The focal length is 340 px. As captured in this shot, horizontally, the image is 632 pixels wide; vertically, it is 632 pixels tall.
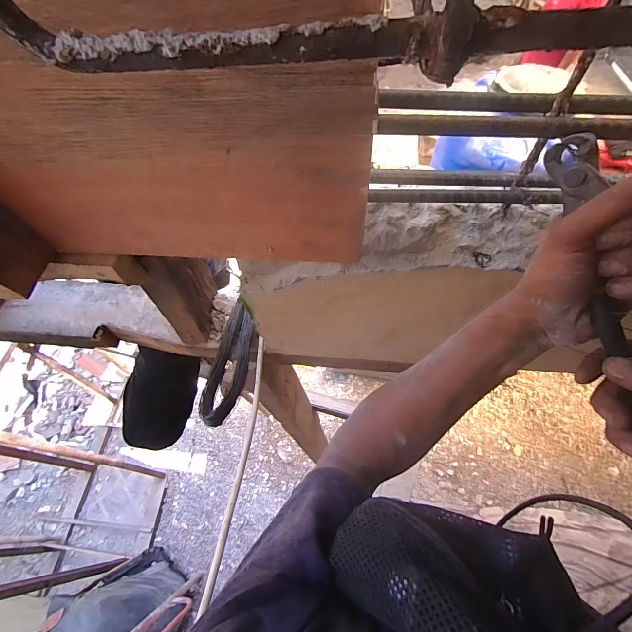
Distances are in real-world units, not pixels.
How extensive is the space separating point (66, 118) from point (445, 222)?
1.016ft

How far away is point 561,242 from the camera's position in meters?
0.233

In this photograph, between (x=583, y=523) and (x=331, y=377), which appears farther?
(x=331, y=377)

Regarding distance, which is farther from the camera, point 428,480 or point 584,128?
point 428,480

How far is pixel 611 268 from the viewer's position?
225mm

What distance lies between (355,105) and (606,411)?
28.1cm

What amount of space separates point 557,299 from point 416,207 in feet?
0.505

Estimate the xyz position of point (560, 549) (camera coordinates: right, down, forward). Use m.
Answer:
(1.097, 1.051, 1.539)

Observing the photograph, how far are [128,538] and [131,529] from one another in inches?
2.06

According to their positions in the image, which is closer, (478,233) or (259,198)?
(259,198)

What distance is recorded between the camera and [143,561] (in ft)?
6.629

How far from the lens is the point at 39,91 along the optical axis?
0.643 ft

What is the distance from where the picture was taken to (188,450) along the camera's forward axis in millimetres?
2567

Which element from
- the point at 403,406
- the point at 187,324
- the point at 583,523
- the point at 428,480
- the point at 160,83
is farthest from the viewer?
the point at 428,480

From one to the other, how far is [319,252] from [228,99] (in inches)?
5.86

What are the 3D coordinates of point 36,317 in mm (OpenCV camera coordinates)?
(-485, 2, 594)

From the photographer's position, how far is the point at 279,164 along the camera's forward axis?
229 mm

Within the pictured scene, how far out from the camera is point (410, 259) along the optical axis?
35.1 cm

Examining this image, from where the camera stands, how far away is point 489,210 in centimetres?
33.4

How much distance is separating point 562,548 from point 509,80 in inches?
84.91

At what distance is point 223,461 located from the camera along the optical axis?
2478 mm

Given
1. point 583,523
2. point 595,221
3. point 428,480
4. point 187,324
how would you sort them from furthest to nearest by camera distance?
point 428,480
point 583,523
point 187,324
point 595,221

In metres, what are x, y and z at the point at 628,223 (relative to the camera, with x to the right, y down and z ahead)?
(0.193, -0.057, 0.211)
